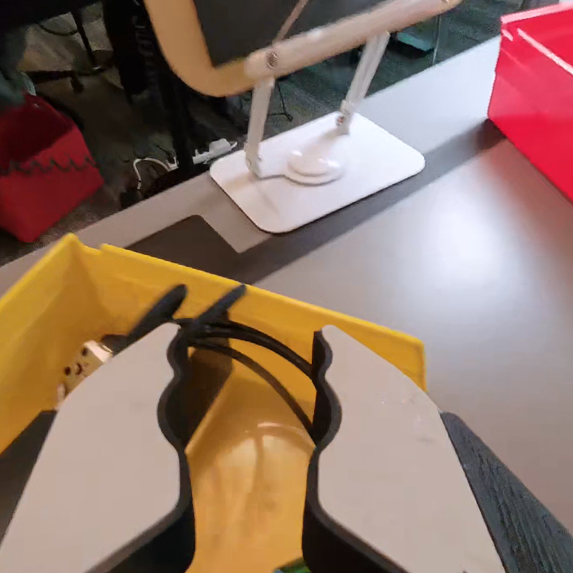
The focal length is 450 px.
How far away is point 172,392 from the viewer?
95 mm

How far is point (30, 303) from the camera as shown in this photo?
32.4 cm

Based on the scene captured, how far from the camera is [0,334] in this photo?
30.4cm

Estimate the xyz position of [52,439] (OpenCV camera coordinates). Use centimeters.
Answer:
(-4.5, 3.0, 7.8)

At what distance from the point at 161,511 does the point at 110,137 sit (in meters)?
2.267

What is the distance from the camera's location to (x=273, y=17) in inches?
15.98

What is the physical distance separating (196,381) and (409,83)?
56.7 centimetres

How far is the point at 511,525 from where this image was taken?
0.068 m

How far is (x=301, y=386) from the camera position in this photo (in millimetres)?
338

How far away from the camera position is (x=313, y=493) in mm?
71

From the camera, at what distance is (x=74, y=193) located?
1.710 meters

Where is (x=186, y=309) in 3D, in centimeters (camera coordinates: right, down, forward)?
(-8.0, 2.1, 34.2)

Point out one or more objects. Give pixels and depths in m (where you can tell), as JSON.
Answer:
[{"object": "metal switch box", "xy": [86, 364]}, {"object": "white tablet stand", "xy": [318, 169], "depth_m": 0.564}]
